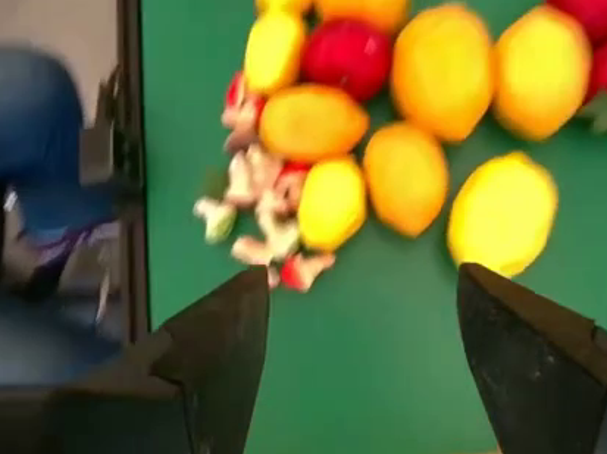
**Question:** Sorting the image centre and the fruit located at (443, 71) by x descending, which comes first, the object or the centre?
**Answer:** the object

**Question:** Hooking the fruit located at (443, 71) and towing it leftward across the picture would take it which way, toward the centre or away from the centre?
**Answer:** toward the centre

